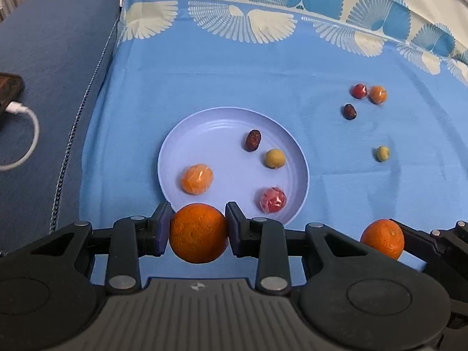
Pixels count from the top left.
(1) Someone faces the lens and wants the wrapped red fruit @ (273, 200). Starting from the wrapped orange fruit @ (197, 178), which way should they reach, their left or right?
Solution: left
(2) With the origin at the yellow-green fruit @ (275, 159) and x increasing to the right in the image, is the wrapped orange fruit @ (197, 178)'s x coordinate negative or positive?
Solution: negative
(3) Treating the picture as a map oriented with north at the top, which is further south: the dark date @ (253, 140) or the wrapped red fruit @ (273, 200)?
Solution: the wrapped red fruit
